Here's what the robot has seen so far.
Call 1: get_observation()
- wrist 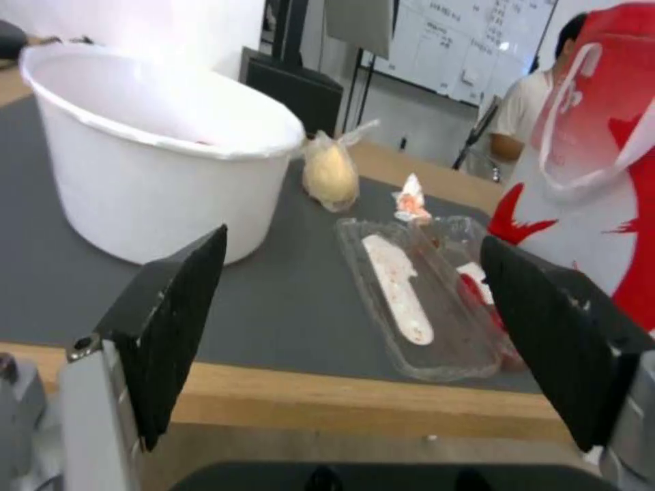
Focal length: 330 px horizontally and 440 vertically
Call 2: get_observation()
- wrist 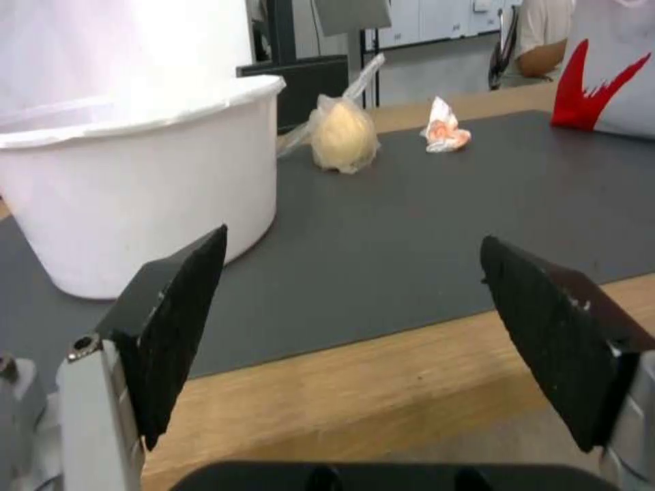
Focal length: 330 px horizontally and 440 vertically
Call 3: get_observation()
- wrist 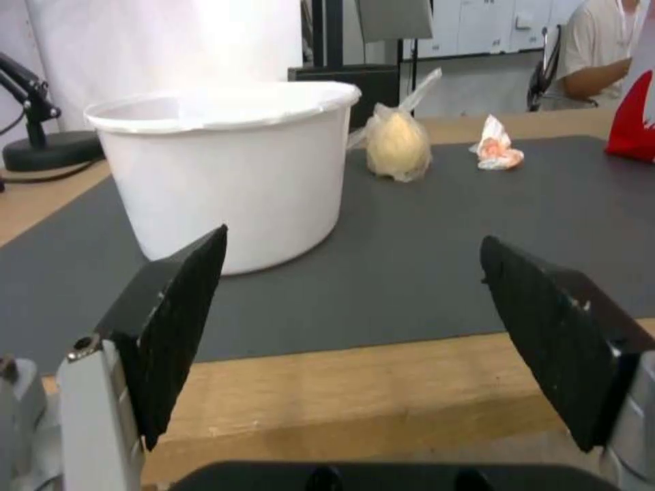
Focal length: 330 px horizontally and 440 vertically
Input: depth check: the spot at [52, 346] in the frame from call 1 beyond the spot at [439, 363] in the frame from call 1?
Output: no
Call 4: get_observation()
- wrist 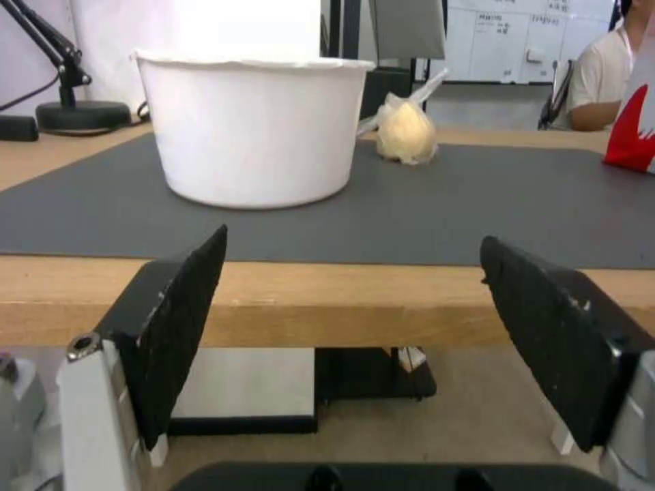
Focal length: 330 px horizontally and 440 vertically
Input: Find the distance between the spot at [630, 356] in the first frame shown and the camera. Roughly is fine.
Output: 69 mm
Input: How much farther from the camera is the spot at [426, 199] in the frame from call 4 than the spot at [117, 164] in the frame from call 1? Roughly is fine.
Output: 93 mm
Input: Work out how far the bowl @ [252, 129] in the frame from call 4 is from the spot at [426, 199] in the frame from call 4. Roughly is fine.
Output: 171 mm
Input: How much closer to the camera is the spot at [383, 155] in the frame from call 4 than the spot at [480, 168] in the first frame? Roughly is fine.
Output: 1798 mm
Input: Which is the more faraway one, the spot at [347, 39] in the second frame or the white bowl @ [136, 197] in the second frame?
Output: the spot at [347, 39] in the second frame
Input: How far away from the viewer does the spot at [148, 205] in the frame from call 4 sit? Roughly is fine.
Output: 271 mm
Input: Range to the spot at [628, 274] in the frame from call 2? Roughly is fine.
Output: 195 mm
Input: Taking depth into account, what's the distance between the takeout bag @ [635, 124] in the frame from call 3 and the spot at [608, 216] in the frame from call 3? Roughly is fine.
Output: 221 mm
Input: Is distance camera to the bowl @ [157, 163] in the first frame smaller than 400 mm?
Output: yes
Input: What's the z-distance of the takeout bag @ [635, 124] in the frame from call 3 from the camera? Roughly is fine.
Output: 437 mm
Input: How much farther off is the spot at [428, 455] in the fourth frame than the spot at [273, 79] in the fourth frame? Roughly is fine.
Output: 839 mm
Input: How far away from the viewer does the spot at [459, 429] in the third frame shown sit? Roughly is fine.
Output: 163 mm
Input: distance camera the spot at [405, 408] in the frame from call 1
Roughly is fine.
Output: 241 mm
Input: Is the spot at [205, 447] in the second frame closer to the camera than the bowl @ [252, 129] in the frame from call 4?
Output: yes
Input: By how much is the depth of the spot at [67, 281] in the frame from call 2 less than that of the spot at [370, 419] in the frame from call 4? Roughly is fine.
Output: 955 mm
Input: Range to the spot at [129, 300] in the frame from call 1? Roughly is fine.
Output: 84 mm
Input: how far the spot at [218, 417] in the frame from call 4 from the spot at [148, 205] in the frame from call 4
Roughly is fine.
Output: 980 mm
